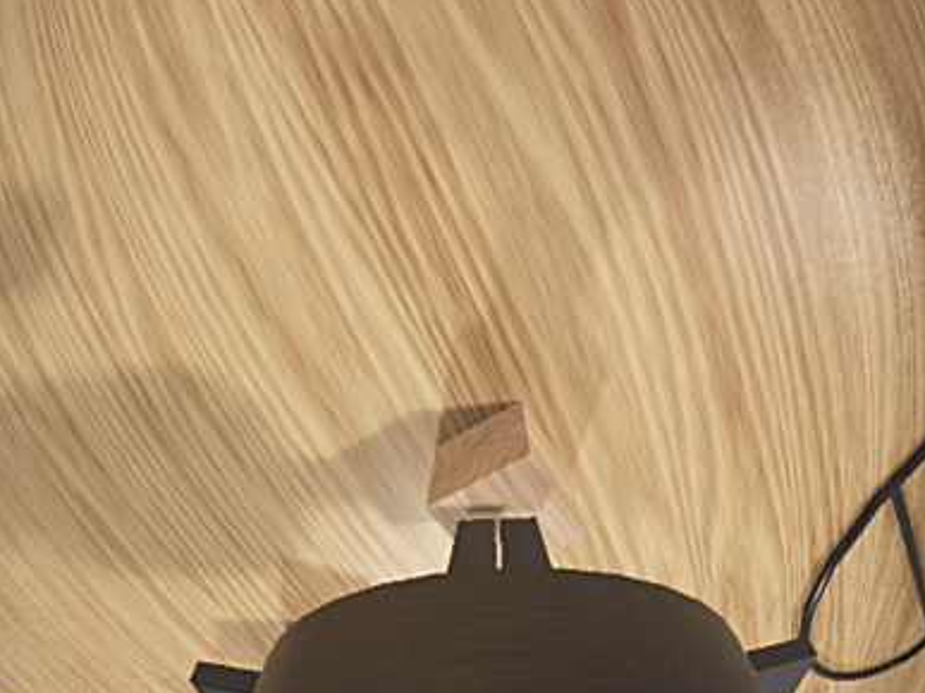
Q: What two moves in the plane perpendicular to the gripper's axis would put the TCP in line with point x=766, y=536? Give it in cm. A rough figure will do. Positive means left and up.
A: -11, -4
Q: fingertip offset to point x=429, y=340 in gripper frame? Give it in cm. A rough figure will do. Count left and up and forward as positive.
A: 2, 4, 4
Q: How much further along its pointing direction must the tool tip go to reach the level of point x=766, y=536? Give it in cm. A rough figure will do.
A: 4
